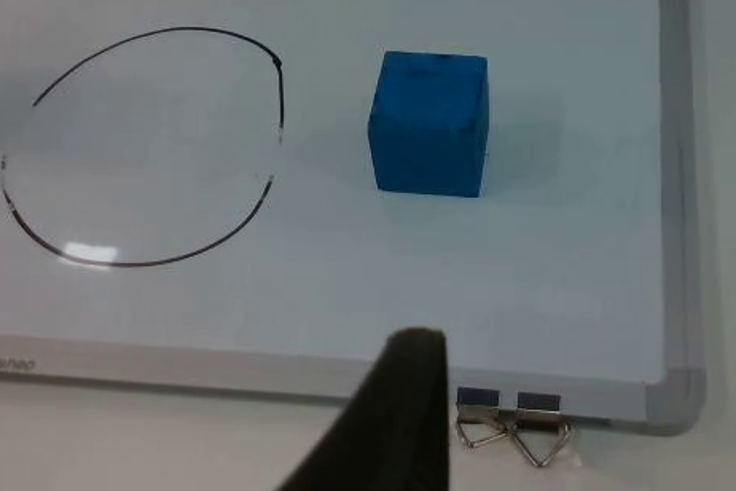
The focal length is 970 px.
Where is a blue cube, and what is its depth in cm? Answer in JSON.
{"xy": [429, 123], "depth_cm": 43.6}
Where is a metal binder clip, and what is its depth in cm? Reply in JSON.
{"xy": [513, 434], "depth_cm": 39.7}
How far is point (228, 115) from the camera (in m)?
0.513
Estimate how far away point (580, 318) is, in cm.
42.6
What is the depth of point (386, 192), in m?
0.476
